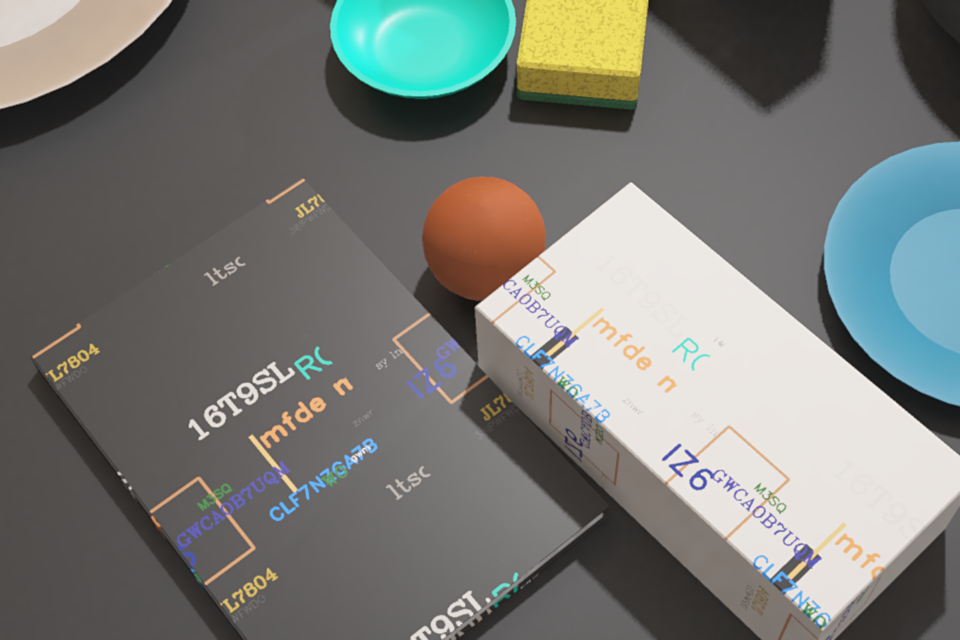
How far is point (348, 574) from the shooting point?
62.1 cm

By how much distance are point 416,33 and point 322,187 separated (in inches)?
4.10

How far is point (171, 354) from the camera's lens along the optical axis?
676 millimetres

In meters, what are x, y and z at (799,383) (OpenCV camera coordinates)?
(0.130, 0.026, 0.610)

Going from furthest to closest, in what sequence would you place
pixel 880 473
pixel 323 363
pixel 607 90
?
pixel 607 90 > pixel 323 363 > pixel 880 473

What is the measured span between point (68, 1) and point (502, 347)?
0.333 metres

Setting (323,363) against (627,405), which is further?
(323,363)

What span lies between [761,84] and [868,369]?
16.8 cm

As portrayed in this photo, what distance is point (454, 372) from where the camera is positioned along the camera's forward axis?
66.7 centimetres

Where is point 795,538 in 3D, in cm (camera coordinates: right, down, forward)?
(12.2, 8.4, 57.7)

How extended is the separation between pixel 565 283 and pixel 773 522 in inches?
5.30

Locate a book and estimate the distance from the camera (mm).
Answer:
(317, 437), 653 mm

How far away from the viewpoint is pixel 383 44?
776 millimetres

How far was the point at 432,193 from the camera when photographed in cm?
73.3

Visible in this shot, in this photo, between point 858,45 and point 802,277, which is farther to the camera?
point 858,45

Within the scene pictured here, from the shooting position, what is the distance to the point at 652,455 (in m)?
0.596

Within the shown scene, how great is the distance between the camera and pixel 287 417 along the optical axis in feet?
2.160

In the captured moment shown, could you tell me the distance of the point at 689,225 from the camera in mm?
720

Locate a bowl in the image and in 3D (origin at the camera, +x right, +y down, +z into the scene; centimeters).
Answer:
(422, 42), at (-3.0, -14.4, 77.6)
